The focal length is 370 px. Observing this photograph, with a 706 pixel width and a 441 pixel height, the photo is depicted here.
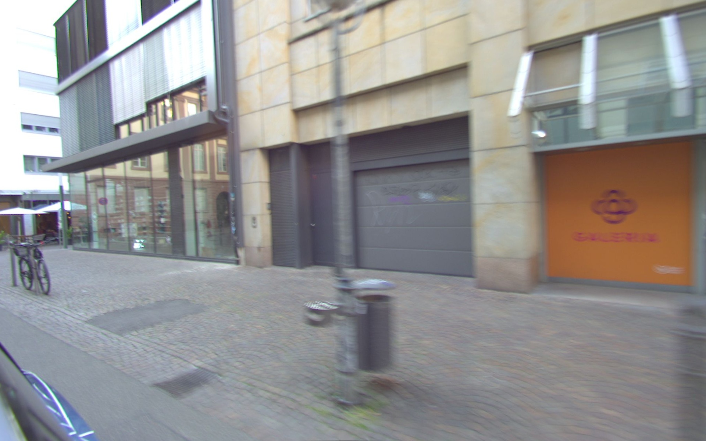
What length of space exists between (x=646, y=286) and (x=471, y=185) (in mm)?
3165

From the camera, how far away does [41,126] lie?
86.2 feet

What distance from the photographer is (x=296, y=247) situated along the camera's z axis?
9.12 meters

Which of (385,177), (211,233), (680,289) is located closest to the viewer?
(680,289)

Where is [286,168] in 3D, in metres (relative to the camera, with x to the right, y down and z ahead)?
(-1.57, -1.27, 9.49)

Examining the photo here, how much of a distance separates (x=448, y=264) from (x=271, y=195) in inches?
197

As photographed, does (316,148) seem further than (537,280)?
Yes

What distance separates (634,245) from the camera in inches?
232

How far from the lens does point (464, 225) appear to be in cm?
728

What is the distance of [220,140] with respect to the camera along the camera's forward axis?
11176 millimetres

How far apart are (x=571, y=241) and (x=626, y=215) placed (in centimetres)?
88

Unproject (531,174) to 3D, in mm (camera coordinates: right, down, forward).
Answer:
(3009, -715, 6013)

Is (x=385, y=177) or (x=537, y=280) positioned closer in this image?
(x=537, y=280)

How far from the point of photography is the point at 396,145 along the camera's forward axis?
793 centimetres

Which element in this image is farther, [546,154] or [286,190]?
[286,190]

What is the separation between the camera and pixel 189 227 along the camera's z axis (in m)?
12.3

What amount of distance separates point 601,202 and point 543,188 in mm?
892

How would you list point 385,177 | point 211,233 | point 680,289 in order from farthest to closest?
point 211,233 > point 385,177 > point 680,289

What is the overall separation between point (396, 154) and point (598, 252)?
13.5 feet

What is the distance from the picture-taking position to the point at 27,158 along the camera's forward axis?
25548mm

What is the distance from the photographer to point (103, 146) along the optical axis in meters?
15.3

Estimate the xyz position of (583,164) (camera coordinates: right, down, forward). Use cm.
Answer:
(405, -91, 629)

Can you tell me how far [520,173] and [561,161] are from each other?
117 centimetres
